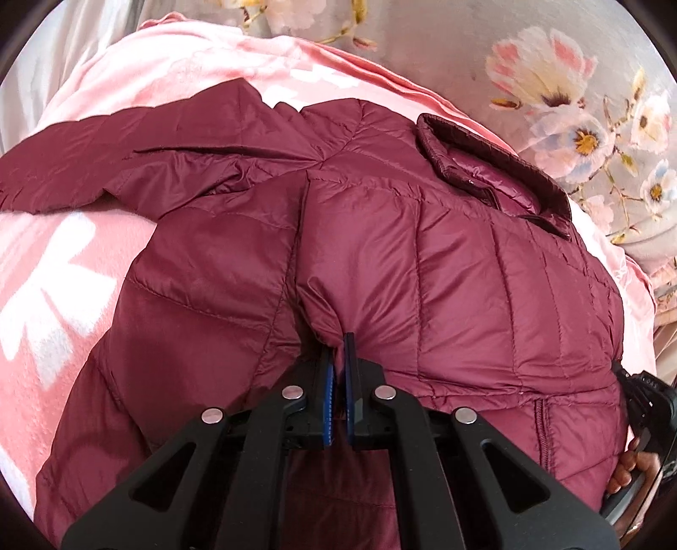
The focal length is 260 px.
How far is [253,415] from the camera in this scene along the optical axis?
60 mm

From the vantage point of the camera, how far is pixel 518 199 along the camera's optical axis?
26.1 cm

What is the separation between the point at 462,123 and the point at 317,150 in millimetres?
339

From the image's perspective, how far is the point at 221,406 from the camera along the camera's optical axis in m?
0.079

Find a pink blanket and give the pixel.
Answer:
(50,270)

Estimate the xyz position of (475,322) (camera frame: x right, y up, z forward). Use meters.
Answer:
(0.072, -0.025, 0.121)

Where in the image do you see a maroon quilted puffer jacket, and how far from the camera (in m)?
(423,262), 0.132 m

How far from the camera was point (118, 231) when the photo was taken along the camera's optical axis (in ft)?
0.381

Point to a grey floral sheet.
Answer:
[571,85]

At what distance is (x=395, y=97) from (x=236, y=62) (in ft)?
0.831

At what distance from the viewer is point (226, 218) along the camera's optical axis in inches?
5.03

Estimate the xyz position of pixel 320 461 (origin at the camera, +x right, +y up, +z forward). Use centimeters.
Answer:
(-0.7, -7.0, 7.8)

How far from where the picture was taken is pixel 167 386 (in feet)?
0.250

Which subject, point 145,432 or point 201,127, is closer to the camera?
point 145,432

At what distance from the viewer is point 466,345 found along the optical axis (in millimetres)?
115

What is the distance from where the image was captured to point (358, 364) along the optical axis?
0.286 ft

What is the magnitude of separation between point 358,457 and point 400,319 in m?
0.063

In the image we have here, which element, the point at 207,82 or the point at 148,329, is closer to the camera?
the point at 148,329

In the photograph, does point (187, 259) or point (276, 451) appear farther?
point (187, 259)

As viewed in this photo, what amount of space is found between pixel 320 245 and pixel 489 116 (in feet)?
1.449
